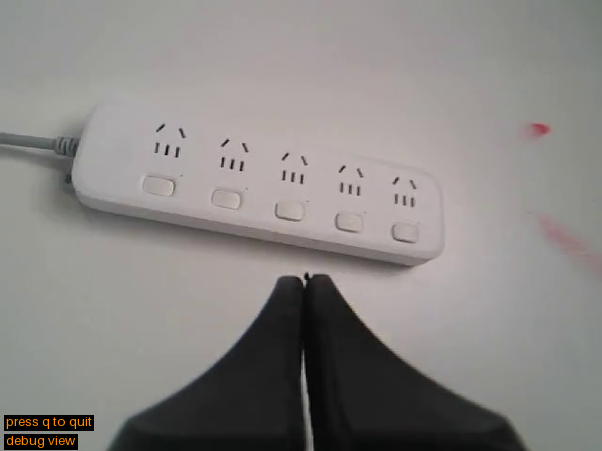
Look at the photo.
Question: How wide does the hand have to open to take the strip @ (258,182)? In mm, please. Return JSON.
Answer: {"result_mm": 67}

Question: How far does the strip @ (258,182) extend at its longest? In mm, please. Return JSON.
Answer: {"result_mm": 238}

